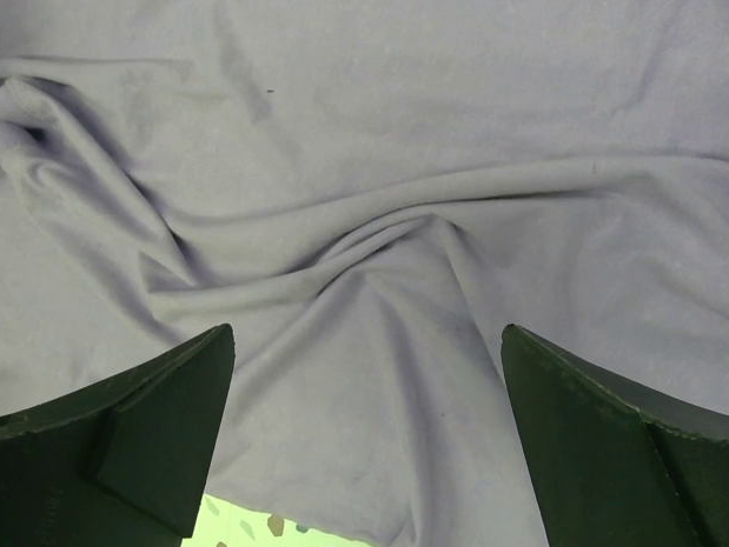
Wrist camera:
What's the camera's distance to the spot at (210, 199)?
[A] 27 centimetres
[B] 45 centimetres
[C] 74 centimetres
-> [A]
If I'm looking through this camera, how far away is the spot at (193, 247)?
[A] 28 centimetres
[B] 8 centimetres
[C] 15 centimetres
-> [A]
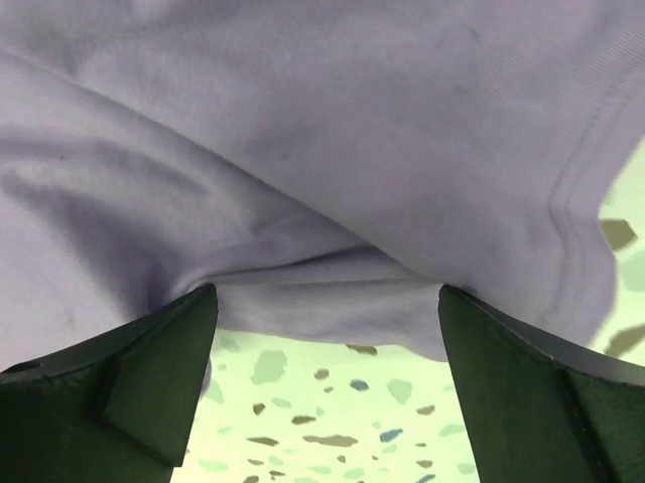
What's the camera's distance to the spot at (333, 466)?
[A] 24 centimetres
[B] 13 centimetres
[C] 45 centimetres
[D] 7 centimetres
-> [A]
If I'm looking through this camera, how far away is the spot at (380, 233)?
[A] 31 centimetres
[B] 14 centimetres
-> [B]
